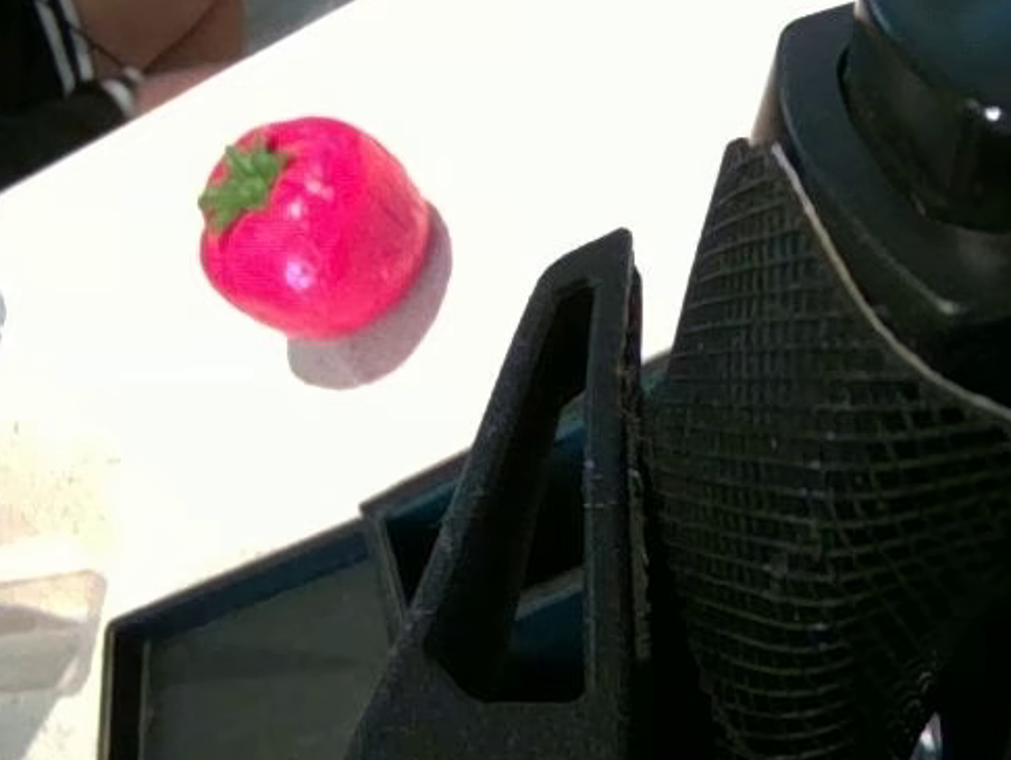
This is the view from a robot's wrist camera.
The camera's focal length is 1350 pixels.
Input: Looking at the red tomato, how wide is it in centimeters? Number only.
Output: 7.8
Input: Depth estimate for the red tomato, please. Answer in centimeters. Number only.
Output: 44.4
